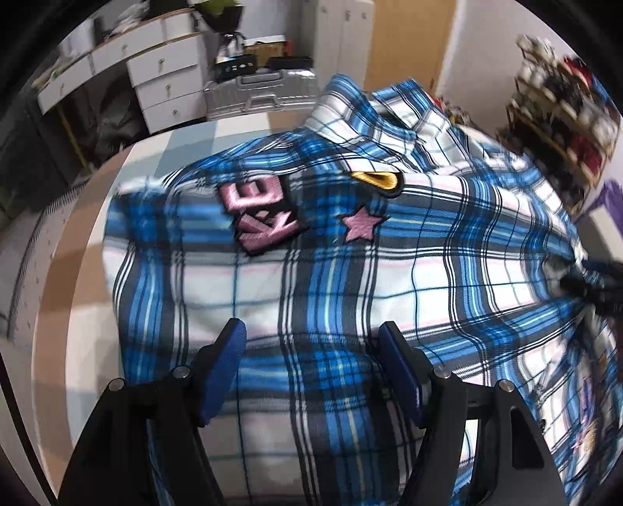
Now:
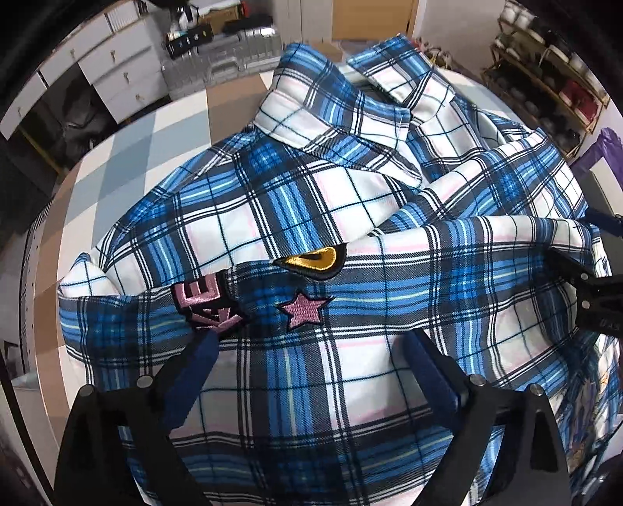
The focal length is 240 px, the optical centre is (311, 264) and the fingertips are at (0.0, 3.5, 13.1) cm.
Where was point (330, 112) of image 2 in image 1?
[359, 126]
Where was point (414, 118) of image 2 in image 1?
[419, 138]
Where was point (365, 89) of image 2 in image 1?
[384, 115]
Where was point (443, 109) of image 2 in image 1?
[441, 134]
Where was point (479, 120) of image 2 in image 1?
[469, 144]
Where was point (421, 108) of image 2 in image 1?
[424, 132]
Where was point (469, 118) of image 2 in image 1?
[461, 141]
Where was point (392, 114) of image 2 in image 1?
[402, 134]
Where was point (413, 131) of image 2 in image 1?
[418, 148]
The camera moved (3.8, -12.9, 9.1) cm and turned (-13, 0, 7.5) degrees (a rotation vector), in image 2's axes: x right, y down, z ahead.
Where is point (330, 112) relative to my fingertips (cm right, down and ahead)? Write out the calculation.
Match in image 1: (359, 126)
Lens distortion: too large to triangulate
Depth ≈ 13.4 cm
Right of the camera ≈ 1.3 cm
Down from the camera ≈ -9.9 cm
From the fingertips = (right, down, depth) - fingertips = (1.3, -9.9, 13.4) - (0.0, 3.5, 13.1) = (1.3, -13.4, 0.3) cm
Is that point where the fingertips would close? no
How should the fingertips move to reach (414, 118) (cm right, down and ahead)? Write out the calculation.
Match in image 1: (419, 138)
Lens distortion: too large to triangulate
Depth ≈ 14.4 cm
Right of the camera ≈ 7.8 cm
Down from the camera ≈ -11.0 cm
From the fingertips = (right, down, depth) - fingertips = (7.8, -11.0, 14.4) - (0.0, 3.5, 13.1) = (7.8, -14.5, 1.3) cm
Is that point where the fingertips would close? no
